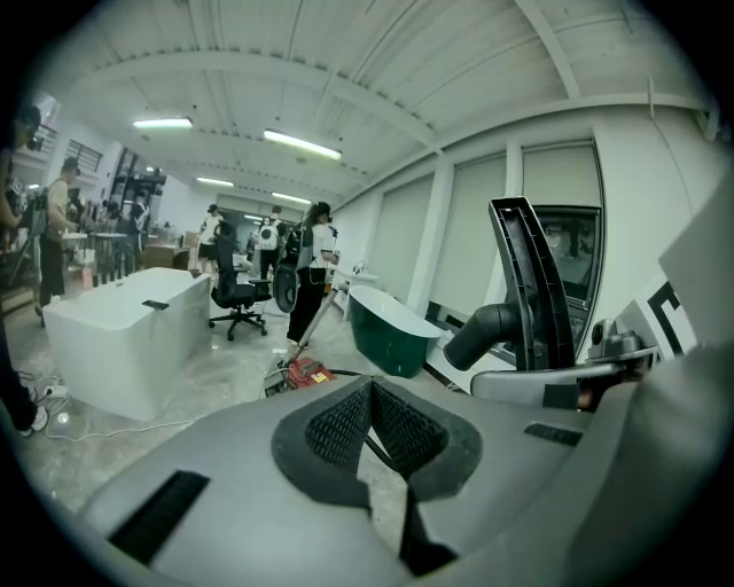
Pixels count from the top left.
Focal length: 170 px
The true width of the green bathtub seen at 395,333 is 0.99m.
From the lens, the green bathtub seen at 395,333 is about 1.52m away.
